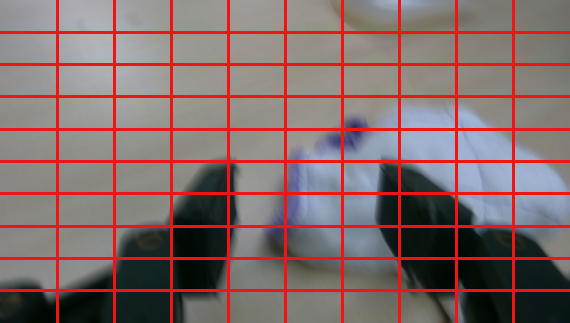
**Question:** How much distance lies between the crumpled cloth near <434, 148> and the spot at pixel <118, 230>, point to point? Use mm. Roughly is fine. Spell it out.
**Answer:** one hundred thirty-nine millimetres

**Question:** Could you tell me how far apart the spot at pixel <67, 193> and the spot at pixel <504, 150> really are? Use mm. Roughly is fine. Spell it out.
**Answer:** one hundred ninety-four millimetres

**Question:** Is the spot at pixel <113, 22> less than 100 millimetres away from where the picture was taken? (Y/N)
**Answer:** N

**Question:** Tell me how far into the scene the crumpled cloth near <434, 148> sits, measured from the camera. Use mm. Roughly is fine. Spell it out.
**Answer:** one hundred seventeen millimetres

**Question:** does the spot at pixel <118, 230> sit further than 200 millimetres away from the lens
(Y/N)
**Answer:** N

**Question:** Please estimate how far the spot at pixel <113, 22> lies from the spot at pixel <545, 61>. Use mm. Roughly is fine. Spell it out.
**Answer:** three hundred ninety-five millimetres

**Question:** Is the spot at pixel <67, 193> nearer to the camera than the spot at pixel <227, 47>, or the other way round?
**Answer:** the spot at pixel <67, 193>

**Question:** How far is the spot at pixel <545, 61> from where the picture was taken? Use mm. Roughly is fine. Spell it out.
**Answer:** two hundred ninety-five millimetres

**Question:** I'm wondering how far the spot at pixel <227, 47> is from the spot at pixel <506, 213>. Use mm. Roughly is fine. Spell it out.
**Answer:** one hundred ninety-one millimetres

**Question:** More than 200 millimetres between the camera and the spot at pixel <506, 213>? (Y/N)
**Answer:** N

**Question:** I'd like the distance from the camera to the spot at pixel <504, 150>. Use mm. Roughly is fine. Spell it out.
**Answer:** one hundred twenty-two millimetres

